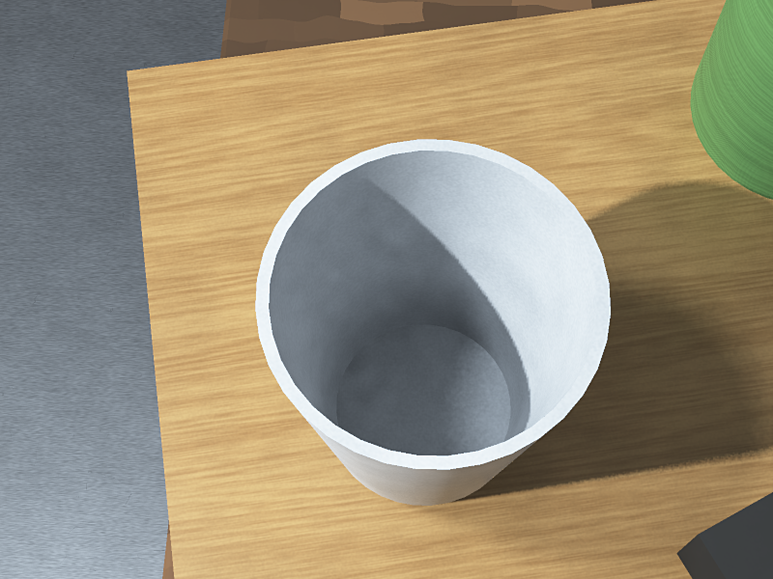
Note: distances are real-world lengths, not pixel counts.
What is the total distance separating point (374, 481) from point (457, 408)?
0.052 metres

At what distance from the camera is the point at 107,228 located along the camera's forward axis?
125.1 cm

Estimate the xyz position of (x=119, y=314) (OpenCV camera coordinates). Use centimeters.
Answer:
(-25.0, 2.3, 121.8)

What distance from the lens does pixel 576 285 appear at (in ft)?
1.018

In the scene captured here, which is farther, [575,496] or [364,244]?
[575,496]

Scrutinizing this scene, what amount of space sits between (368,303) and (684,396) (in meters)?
0.098

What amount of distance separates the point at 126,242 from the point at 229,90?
2.783 ft

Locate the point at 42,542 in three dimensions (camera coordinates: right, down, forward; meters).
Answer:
(-0.301, 0.222, 1.139)

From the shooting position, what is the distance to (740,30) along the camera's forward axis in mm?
362

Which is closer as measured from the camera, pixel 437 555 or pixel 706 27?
pixel 437 555

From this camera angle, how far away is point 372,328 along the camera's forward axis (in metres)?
0.379

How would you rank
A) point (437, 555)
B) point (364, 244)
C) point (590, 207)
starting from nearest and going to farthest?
point (364, 244) < point (437, 555) < point (590, 207)

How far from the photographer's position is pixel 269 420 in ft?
1.245

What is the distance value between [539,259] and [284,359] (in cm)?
7.2

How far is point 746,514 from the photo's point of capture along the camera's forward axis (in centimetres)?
34.1

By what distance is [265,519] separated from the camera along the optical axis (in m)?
0.369

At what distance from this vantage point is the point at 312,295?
0.333m
